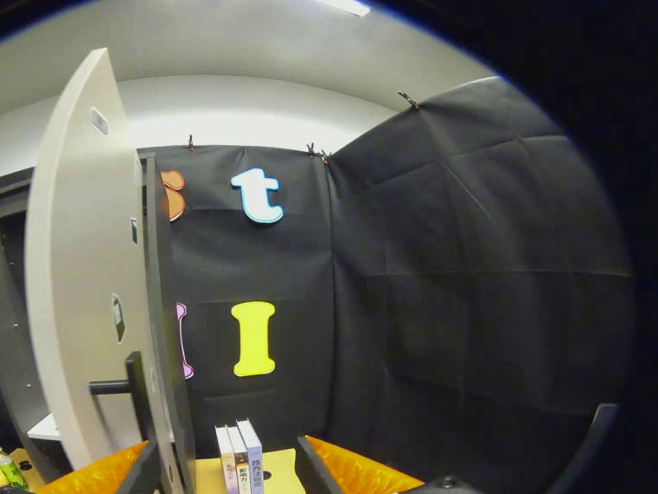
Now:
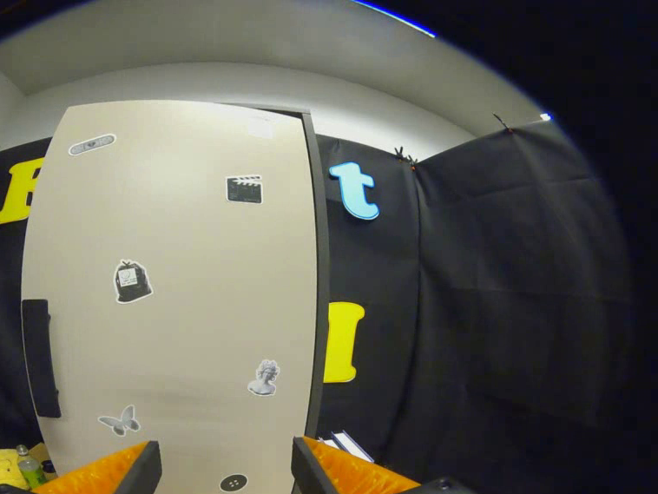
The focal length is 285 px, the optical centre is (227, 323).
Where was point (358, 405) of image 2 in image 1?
[282, 395]
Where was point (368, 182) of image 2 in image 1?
[272, 185]
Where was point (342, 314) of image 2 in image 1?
[251, 313]
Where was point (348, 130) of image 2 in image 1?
[258, 133]
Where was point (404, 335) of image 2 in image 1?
[322, 326]
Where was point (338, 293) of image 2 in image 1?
[247, 294]
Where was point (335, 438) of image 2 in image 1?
[238, 425]
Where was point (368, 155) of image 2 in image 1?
[276, 157]
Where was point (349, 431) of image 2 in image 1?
[283, 420]
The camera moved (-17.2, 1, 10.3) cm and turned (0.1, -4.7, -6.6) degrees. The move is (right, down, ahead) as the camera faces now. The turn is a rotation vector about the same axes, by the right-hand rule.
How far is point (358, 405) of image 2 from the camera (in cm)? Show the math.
Same point in image 1: (282, 395)
Lens distortion: too large to triangulate
Depth: about 79.9 cm
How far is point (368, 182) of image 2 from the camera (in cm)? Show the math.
Same point in image 1: (272, 185)
Lens distortion: too large to triangulate
Depth: about 73.0 cm
